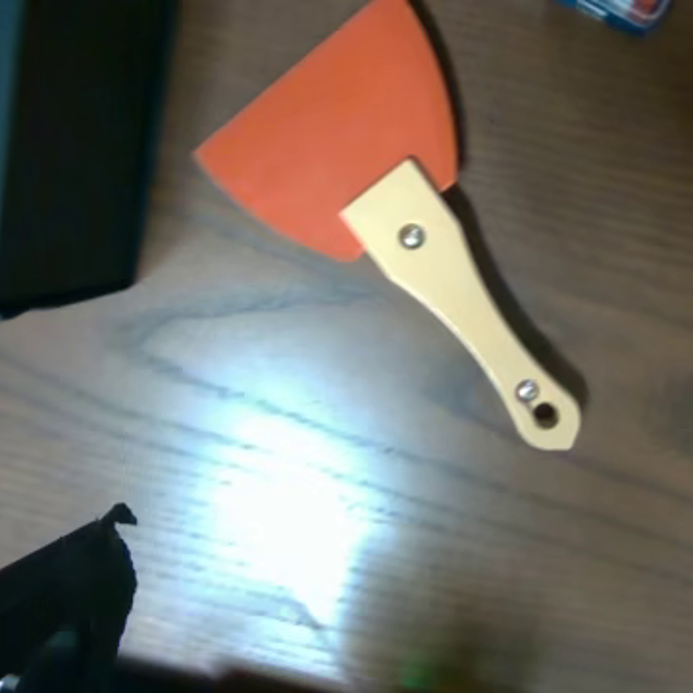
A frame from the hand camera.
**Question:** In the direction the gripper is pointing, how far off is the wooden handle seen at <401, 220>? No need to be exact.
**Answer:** about 0.16 meters

